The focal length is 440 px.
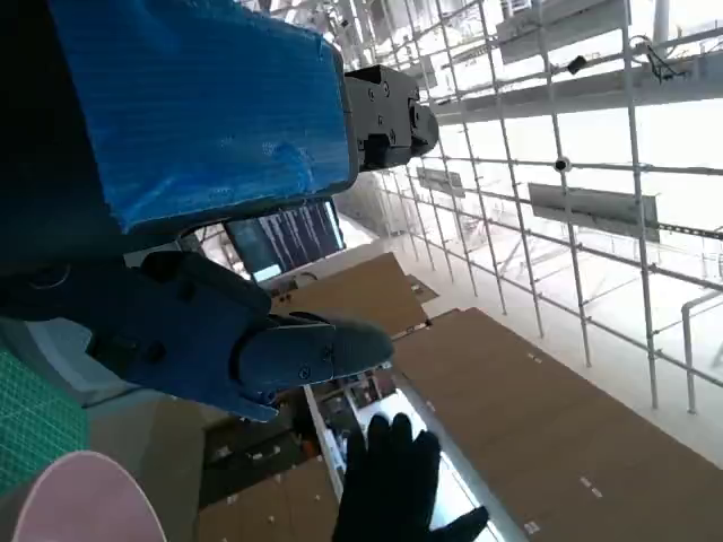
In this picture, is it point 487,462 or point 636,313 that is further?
point 636,313

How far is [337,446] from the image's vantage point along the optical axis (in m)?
2.808

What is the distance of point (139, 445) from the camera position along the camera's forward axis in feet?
7.063

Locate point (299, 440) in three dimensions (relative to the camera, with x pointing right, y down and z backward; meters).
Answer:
(-0.382, 1.062, -2.808)

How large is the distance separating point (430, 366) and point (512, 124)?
1.992m

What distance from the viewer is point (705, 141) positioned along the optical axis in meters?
2.132

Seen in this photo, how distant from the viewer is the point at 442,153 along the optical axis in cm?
443.2

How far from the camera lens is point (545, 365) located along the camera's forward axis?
8.847 feet

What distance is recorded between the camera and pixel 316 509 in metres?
2.256

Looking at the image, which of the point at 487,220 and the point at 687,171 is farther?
the point at 487,220

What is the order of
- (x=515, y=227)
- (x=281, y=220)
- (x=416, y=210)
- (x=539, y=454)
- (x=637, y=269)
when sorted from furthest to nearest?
(x=416, y=210) > (x=515, y=227) > (x=637, y=269) > (x=539, y=454) > (x=281, y=220)

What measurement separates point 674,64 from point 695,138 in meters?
0.381

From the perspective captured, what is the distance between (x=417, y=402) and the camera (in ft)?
9.310

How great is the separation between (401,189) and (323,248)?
167.61 inches

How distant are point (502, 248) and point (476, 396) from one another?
2002 millimetres

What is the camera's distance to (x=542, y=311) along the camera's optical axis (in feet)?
12.357

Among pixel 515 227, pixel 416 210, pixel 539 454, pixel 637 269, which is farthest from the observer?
pixel 416 210

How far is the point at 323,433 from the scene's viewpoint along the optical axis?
278.4 centimetres

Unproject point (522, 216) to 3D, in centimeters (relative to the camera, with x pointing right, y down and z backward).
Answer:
(137.2, -48.7, -373.5)

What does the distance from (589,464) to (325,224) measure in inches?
64.38

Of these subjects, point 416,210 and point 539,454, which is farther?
point 416,210

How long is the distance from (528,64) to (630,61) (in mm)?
868

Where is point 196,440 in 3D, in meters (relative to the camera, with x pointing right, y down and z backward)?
(-1.080, 1.100, -2.899)
